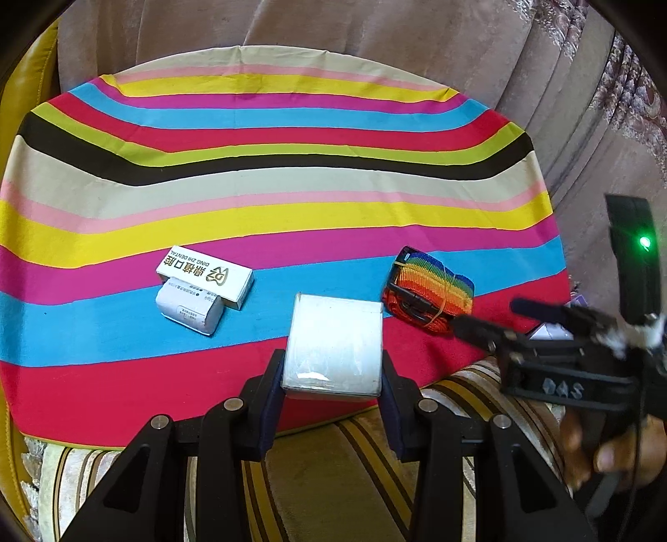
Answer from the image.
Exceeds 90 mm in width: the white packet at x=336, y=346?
No.
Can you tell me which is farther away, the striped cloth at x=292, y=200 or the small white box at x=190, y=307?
The striped cloth is the more distant one.
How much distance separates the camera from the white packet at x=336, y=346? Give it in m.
About 0.103 m.
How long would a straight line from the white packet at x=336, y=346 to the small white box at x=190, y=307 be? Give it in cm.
10.9 cm
